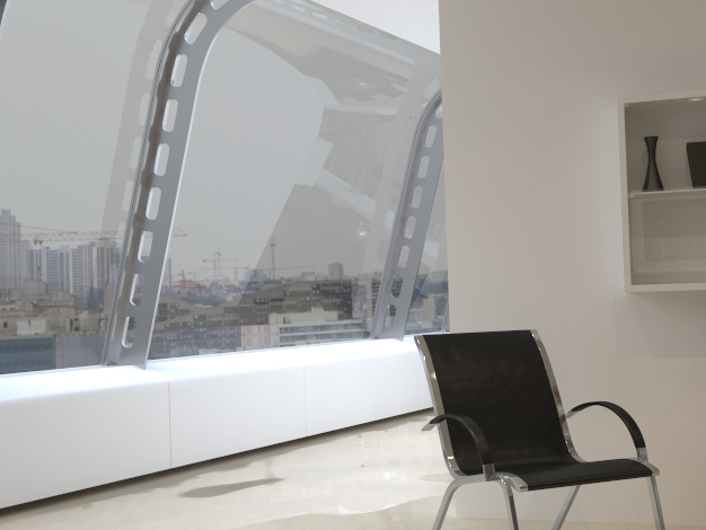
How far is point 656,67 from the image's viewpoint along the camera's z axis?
15.7 ft

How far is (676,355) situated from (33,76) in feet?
12.7

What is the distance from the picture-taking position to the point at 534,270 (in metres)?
4.96

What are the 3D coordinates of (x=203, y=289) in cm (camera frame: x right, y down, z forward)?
(-112, 18, 753)

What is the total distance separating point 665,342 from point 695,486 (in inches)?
27.3

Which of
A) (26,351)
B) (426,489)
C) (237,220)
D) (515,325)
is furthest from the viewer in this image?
(237,220)

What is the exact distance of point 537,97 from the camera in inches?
196

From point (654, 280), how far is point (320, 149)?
4.22 m

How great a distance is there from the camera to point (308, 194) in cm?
835

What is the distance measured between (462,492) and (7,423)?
252cm

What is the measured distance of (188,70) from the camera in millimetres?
6549

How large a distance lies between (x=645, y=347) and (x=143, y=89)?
143 inches

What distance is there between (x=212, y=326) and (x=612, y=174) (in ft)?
12.6

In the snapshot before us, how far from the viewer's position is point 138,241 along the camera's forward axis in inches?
267

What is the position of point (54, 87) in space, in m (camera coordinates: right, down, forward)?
(-1.76, -1.05, 5.97)

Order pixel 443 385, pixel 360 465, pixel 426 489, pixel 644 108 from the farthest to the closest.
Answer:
pixel 360 465
pixel 426 489
pixel 644 108
pixel 443 385

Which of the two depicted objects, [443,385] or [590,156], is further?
[590,156]

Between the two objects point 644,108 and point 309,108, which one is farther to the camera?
point 309,108

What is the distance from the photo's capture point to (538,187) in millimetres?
4959

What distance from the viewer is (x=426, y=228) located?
9545mm

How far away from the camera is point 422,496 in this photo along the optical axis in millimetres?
5622

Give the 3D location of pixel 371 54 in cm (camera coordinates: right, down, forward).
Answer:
(15, -172, 821)

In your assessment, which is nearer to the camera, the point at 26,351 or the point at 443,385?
the point at 443,385
